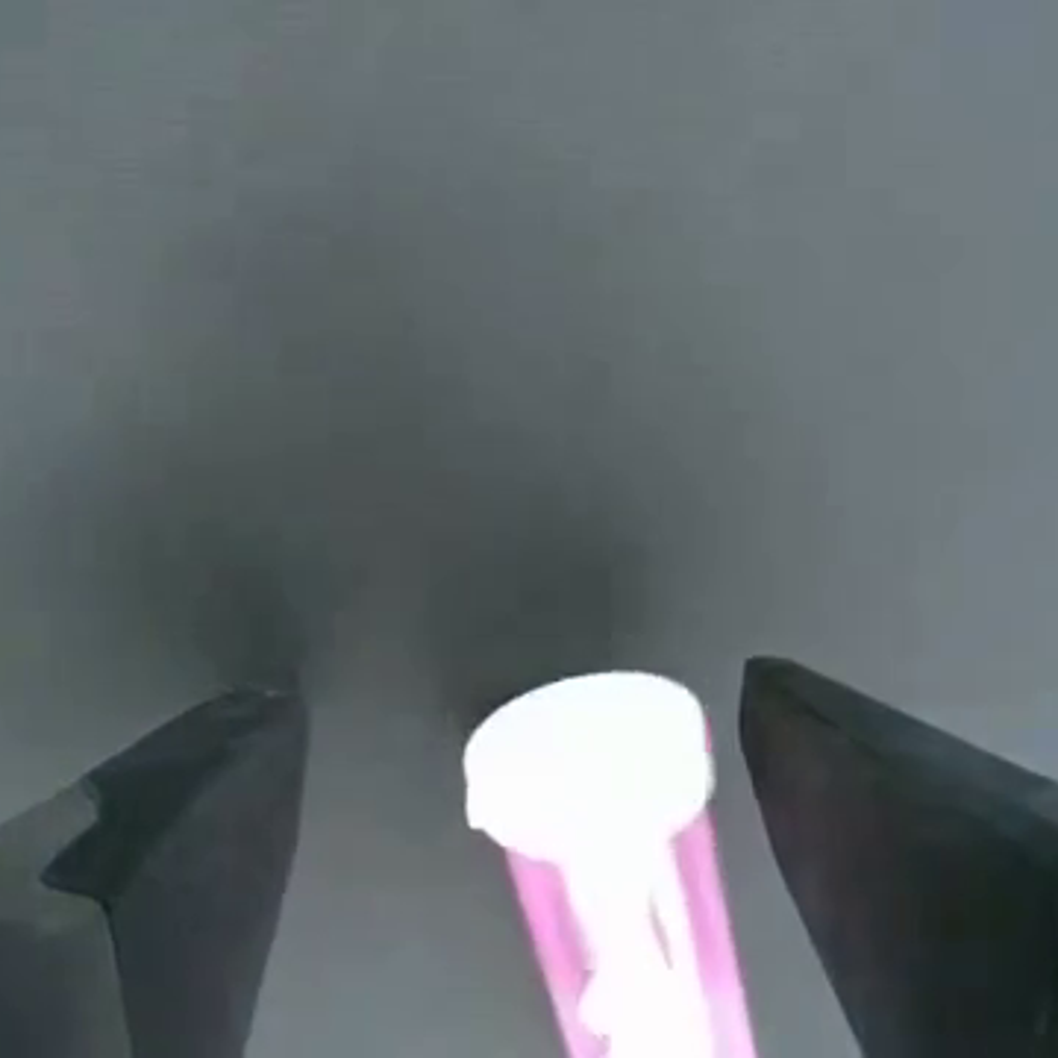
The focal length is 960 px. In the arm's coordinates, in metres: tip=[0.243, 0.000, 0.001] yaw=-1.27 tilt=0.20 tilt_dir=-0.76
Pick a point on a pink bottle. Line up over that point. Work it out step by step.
Pink bottle: at (589, 777)
Where the gripper would land: (518, 704)
Error right in the picture ≈ 0.005 m
Error up in the picture ≈ -0.005 m
Picture right, in the arm's axes = (cos(yaw), sin(yaw)) = (cos(-1.27), sin(-1.27)) = (0.296, -0.955)
Picture up, in the arm's axes = (-sin(yaw), cos(yaw)) = (0.955, 0.296)
Move = error right · picture right + error up · picture up = 0.005 · (0.296, -0.955) + (-0.005) · (0.955, 0.296) = (-0.003, -0.006) m
New position = tip + move = (0.243, 0.000) + (-0.003, -0.006) = (0.240, -0.006) m
Length of the move = √((-0.003)² + (-0.006)²) = 0.007 m
Already lined up (within 0.02 m)? 0.007 < 0.02, so yes
